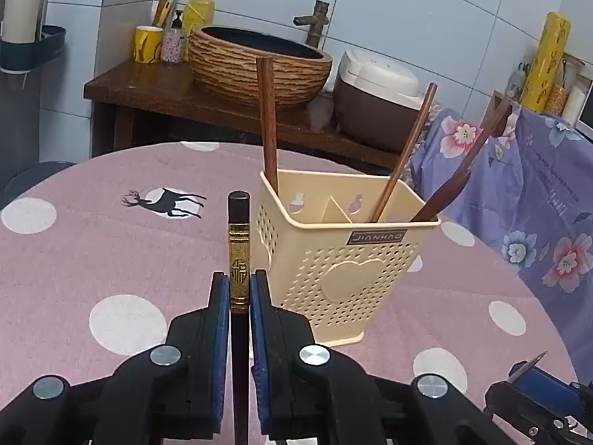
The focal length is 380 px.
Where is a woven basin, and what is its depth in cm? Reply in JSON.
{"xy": [223, 54], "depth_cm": 82.6}
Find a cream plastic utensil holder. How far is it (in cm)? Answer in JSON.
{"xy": [332, 268], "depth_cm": 26.5}
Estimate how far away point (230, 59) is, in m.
0.83
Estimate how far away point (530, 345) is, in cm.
36.4
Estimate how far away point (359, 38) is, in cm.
115.7
